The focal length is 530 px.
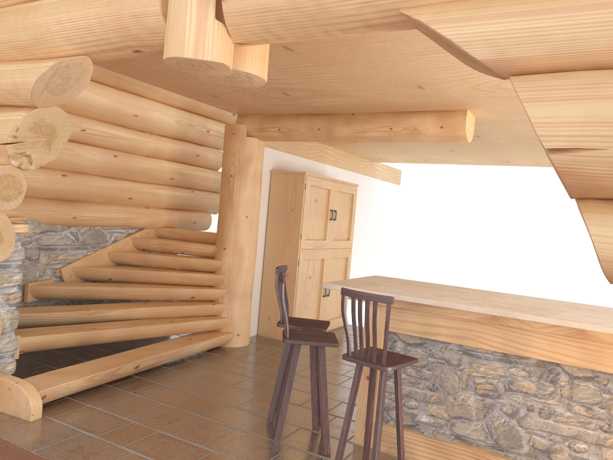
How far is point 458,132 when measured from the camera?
221 inches

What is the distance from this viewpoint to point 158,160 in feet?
24.4

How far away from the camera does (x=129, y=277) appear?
6637 millimetres

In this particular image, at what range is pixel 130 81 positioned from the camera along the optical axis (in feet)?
22.3

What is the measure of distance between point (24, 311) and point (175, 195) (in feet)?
9.15

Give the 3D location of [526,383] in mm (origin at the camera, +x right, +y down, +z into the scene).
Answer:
(1538, 1069, 3710)

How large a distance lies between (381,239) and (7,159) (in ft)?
28.5

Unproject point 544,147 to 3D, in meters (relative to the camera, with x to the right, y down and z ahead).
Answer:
(0.92, -0.32, 2.05)

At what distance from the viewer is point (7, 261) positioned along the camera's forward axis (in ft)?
14.6

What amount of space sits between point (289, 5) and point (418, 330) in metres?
2.50

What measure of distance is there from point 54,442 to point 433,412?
2.79 metres

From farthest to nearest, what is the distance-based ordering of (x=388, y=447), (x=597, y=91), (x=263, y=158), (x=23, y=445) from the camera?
(x=263, y=158), (x=388, y=447), (x=23, y=445), (x=597, y=91)

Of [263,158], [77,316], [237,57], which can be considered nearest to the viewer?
[237,57]

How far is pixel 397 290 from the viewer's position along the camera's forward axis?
4213 millimetres

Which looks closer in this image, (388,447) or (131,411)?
(388,447)

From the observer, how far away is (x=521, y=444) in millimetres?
3707

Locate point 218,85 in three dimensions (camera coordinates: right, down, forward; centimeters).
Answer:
(-90, -147, 544)

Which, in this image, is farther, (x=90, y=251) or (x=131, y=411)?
(x=90, y=251)

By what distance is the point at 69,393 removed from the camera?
182 inches

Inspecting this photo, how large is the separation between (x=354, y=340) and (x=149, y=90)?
16.4 ft

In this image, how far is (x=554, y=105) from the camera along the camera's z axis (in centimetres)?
203

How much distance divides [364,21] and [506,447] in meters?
3.02
